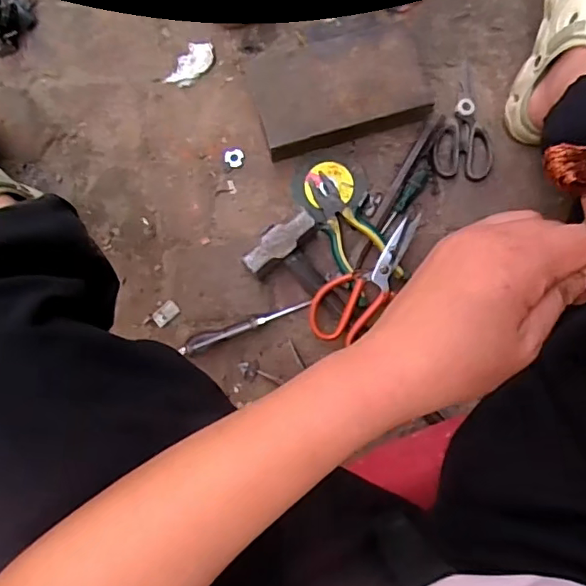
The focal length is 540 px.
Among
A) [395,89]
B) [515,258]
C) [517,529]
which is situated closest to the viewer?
[515,258]

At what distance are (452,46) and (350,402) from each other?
0.651 meters

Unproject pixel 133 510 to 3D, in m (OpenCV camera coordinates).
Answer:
(-0.075, 0.102, 0.254)

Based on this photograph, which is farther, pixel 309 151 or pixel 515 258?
pixel 309 151

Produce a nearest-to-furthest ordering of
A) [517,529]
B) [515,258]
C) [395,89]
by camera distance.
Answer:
[515,258] → [517,529] → [395,89]

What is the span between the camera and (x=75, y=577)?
0.244m

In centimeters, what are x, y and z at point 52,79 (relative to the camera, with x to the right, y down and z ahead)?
(-32.6, -28.9, 73.2)

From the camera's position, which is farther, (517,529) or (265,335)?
(265,335)

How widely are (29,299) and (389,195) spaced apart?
1.710ft

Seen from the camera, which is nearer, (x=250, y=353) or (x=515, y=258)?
(x=515, y=258)

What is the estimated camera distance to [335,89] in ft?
2.293

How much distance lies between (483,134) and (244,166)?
33.1cm

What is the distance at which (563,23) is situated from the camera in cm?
64.2

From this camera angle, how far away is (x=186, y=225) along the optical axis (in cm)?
74.4

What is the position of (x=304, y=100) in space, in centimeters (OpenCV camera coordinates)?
(1.5, -24.0, 67.5)

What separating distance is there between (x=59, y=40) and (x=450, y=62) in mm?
532

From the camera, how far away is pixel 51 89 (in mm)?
725

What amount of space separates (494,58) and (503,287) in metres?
0.624

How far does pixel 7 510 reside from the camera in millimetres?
291

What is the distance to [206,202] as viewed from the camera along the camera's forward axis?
2.450 ft

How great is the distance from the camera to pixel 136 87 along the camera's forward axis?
2.437 ft

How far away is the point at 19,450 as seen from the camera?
11.72 inches

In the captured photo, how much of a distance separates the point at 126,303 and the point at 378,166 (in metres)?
0.393
